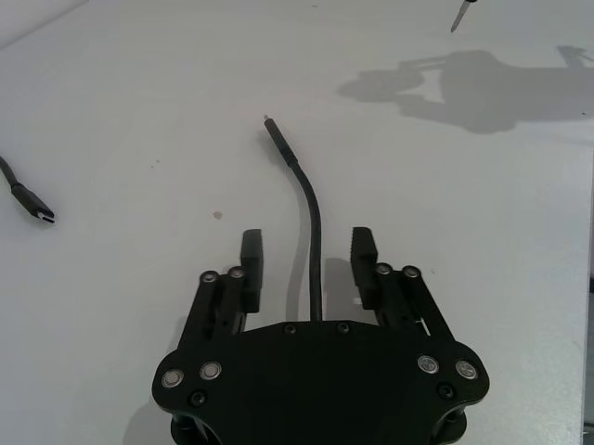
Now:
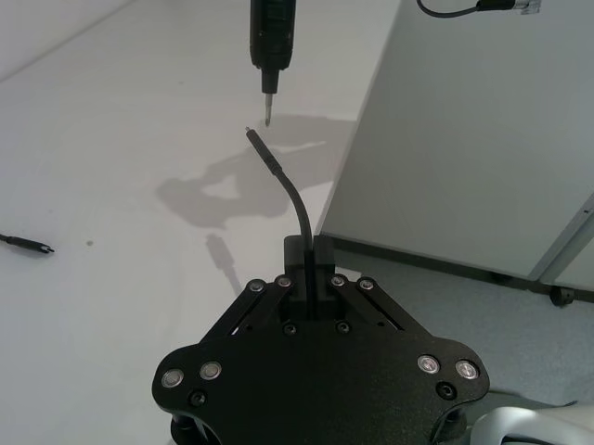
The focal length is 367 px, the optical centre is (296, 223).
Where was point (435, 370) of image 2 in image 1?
on the gripper
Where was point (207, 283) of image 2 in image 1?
hidden
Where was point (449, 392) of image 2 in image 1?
on the gripper
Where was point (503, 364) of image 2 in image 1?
out of view
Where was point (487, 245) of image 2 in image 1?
out of view
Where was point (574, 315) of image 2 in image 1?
out of view
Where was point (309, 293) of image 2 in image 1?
moved
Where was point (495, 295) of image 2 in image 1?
out of view
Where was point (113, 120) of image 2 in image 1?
[234, 46]
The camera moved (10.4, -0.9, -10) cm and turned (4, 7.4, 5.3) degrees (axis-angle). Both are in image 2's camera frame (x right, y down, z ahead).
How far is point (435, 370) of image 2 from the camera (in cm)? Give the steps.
In image 1: it moves with the camera, so can't triangulate
Estimated depth ≈ 10.5 cm
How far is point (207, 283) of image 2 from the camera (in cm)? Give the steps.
In image 1: hidden, so can't triangulate
Estimated depth ≈ 27.4 cm
